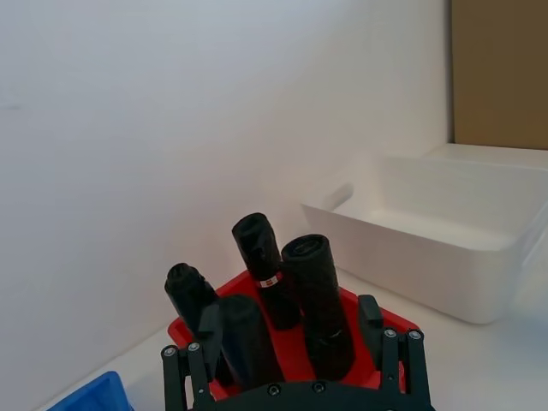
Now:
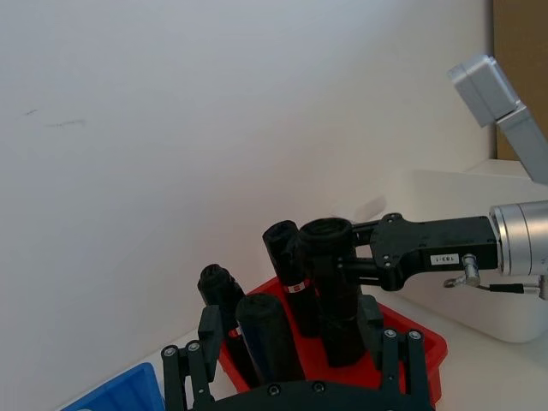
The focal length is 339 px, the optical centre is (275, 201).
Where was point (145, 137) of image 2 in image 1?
[97, 126]
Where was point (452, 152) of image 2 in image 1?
[414, 138]
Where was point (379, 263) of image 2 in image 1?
moved
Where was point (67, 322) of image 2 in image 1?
[17, 334]
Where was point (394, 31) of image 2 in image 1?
[358, 14]
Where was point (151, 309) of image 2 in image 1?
[113, 312]
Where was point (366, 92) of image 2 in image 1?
[331, 77]
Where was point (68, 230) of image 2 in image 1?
[12, 233]
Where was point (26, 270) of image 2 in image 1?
out of view
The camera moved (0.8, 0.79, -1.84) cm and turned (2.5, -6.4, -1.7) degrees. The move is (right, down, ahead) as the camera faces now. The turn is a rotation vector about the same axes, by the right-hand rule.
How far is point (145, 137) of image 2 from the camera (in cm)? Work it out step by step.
Same point in image 1: (97, 126)
Lens distortion: small
Without the rotation = (97, 126) rotated by (-2.5, 6.4, 1.7) degrees = (146, 140)
Shift in y = 140 - 137 = 3 px, too small to triangulate
Depth by eye ≈ 45.5 cm
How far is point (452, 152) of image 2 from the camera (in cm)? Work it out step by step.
Same point in image 1: (414, 138)
Lens distortion: small
Without the rotation = (414, 138) rotated by (-2.5, 6.4, 1.7) degrees = (461, 155)
Shift in x = 461 - 452 = 9 px, too small to triangulate
Depth by eye ≈ 78.2 cm
